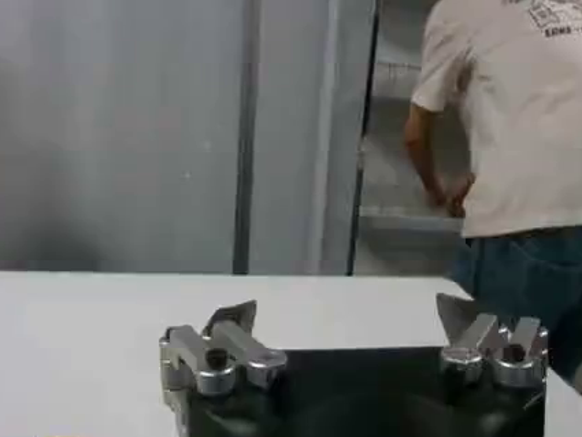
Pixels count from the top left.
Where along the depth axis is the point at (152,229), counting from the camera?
73.9 in
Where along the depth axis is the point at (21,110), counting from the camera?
68.1 in
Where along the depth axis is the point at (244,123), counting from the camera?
70.5 in
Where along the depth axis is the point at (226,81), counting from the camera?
69.4 in
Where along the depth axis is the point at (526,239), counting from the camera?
27.1 in
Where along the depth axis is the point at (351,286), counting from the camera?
24.2 in
